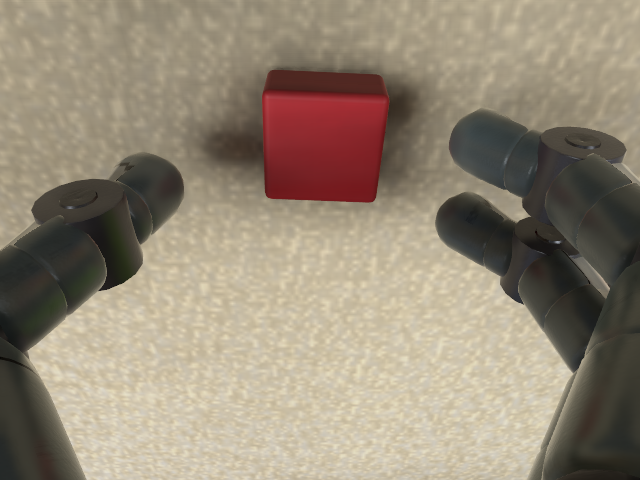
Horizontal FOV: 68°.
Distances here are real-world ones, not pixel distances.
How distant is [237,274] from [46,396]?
0.355 ft

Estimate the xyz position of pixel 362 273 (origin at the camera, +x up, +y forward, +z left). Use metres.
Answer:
(-0.012, 0.176, -0.016)

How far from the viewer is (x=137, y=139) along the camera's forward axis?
14.3 centimetres

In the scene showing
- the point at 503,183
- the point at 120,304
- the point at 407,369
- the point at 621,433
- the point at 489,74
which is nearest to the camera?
the point at 621,433

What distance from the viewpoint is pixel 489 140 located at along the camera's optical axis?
105 millimetres

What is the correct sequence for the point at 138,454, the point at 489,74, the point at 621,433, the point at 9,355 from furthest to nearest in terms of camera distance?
the point at 138,454
the point at 489,74
the point at 9,355
the point at 621,433

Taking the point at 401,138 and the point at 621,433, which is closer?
the point at 621,433

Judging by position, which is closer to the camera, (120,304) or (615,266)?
(615,266)

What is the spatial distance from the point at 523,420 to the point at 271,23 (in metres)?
0.22

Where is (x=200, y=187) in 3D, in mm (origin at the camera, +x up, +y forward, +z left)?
(17, 154, 39)

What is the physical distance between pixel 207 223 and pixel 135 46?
0.06 metres

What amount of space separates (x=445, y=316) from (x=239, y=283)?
0.08 m

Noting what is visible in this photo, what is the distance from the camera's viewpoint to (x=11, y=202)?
0.516ft

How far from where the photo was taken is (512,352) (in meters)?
0.20

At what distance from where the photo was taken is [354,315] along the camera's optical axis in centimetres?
19.0

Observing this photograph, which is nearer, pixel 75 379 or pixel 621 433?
pixel 621 433

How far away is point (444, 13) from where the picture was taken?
4.80 inches

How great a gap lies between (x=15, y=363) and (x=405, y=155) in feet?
0.37

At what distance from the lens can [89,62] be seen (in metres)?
0.13

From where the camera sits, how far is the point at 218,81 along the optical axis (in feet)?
0.43

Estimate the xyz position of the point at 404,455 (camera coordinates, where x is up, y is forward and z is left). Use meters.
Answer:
(-0.116, 0.256, -0.045)

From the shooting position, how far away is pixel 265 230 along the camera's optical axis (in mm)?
164

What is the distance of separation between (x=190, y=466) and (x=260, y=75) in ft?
0.73
